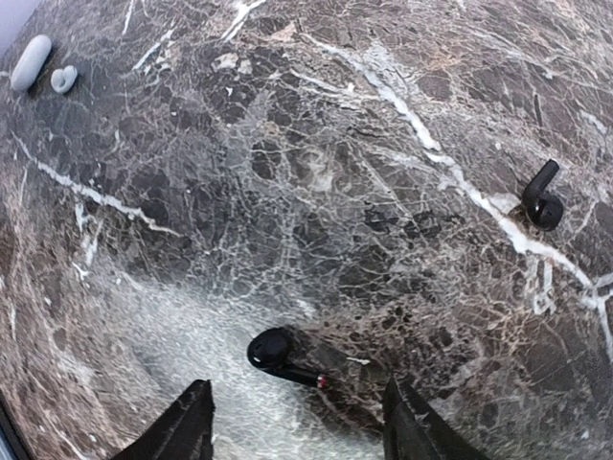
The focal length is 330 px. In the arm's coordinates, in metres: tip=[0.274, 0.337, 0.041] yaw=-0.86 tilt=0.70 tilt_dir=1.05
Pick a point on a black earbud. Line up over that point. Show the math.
Black earbud: at (278, 352)
Spot straight below the gripper: (316, 379)
Offset right in the picture ≈ -0.014 m
Offset up in the picture ≈ 0.011 m
Picture right, in the arm's axes = (cos(yaw), sin(yaw)) = (cos(-0.86), sin(-0.86)) = (0.652, -0.758)
Picture up, in the arm's axes = (-sin(yaw), cos(yaw)) = (0.758, 0.652)
Move = offset right * picture right + offset up * picture up = -0.014 * (0.652, -0.758) + 0.011 * (0.758, 0.652) = (-0.001, 0.018) m
Goal = tip + move = (0.274, 0.337) + (-0.001, 0.018) = (0.273, 0.355) m
Distance to move = sqrt((-0.001)^2 + 0.018^2) = 0.018 m
Lined up before moving (within 0.02 m)? 0.018 < 0.02, so yes
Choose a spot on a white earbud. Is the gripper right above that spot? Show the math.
White earbud: at (64, 79)
Spot straight below the gripper: (316, 379)
Offset right in the picture ≈ -0.207 m
Offset up in the picture ≈ 0.199 m
Picture right, in the arm's axes = (cos(yaw), sin(yaw)) = (cos(-0.86), sin(-0.86)) = (0.652, -0.758)
Picture up, in the arm's axes = (-sin(yaw), cos(yaw)) = (0.758, 0.652)
Move = offset right * picture right + offset up * picture up = -0.207 * (0.652, -0.758) + 0.199 * (0.758, 0.652) = (0.016, 0.287) m
Goal = tip + move = (0.274, 0.337) + (0.016, 0.287) = (0.290, 0.624) m
Distance to move = sqrt(0.016^2 + 0.287^2) = 0.287 m
Lined up (within 0.02 m)? 0.287 >= 0.02, so no
